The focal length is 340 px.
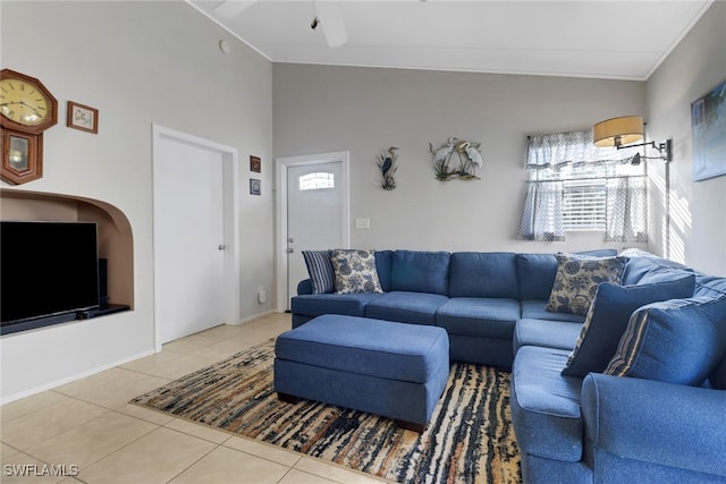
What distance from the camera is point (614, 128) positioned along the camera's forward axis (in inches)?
109

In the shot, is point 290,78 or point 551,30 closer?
point 551,30

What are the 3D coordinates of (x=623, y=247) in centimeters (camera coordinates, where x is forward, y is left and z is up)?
(328, -252, -5)

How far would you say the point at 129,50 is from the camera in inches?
110

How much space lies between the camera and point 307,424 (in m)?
1.87

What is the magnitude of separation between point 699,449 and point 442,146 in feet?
10.6

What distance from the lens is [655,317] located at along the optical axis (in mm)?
1110

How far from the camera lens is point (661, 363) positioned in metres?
1.10

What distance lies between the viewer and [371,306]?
9.57 feet

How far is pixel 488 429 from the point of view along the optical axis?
181cm

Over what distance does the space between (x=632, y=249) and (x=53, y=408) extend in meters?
4.38

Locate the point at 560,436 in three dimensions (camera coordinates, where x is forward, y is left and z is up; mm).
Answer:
(1135, -664, -654)

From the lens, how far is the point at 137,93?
2.86 metres

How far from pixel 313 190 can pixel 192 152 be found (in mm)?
1421

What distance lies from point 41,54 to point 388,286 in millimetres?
3229

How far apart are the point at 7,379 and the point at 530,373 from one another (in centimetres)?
305

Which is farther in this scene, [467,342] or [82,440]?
[467,342]

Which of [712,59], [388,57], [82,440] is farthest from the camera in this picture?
[388,57]

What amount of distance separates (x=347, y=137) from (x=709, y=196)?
3.25m

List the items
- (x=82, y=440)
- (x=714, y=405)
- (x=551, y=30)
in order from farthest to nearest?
(x=551, y=30) > (x=82, y=440) > (x=714, y=405)

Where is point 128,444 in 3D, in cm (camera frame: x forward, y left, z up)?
(170, 118, -102)

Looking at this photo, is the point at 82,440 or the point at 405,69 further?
the point at 405,69

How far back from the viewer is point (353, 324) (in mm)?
2236
